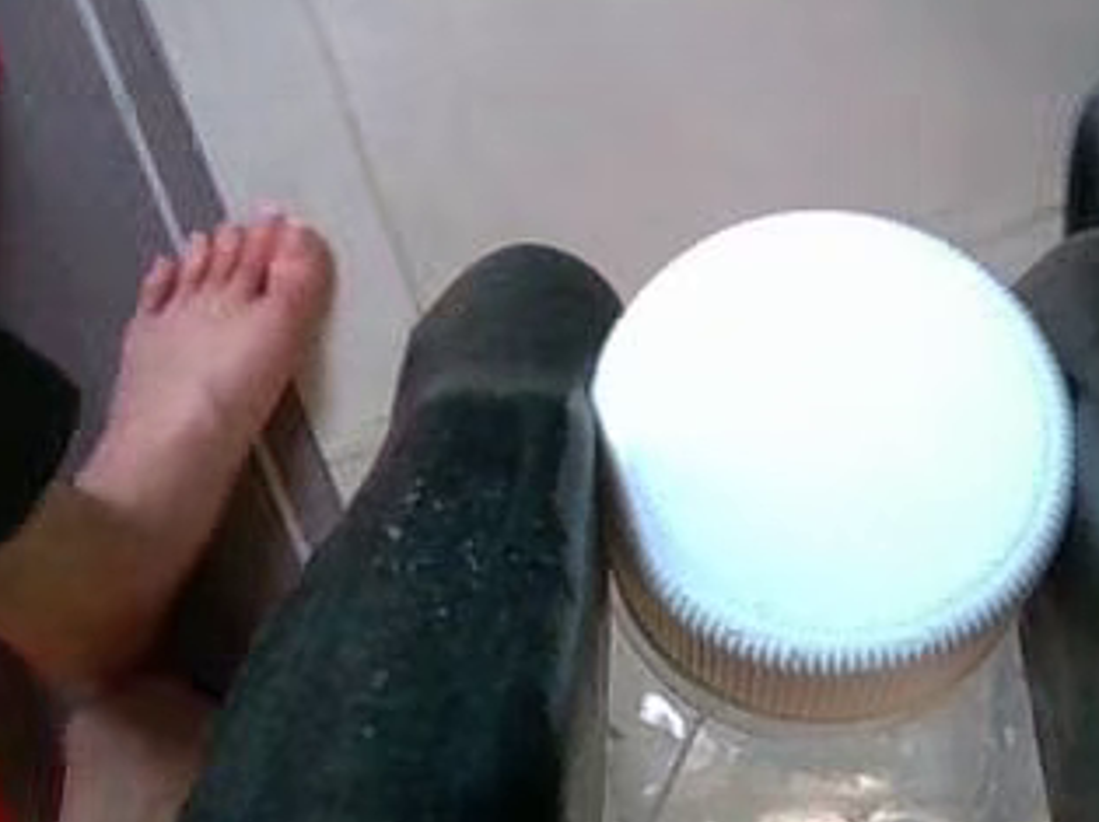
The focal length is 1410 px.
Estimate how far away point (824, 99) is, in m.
0.657
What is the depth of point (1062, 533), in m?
0.077
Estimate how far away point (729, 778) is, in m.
0.107
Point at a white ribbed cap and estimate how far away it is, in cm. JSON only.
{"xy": [831, 404], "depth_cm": 8.0}
